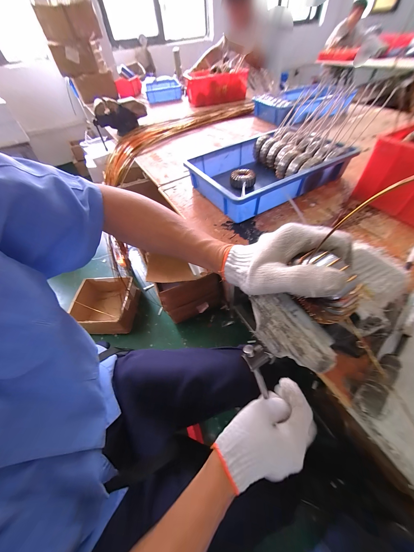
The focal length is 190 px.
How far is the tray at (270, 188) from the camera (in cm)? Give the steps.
Edges: (204, 197), (354, 147)
Physical size ≈ 48.7 cm
Size in the image = sqrt((354 - 204)^2 + (197 - 147)^2) = 158 px
Depth = focal length * physical size / size in the image = 190 * 48.7 / 158 = 58.6 cm
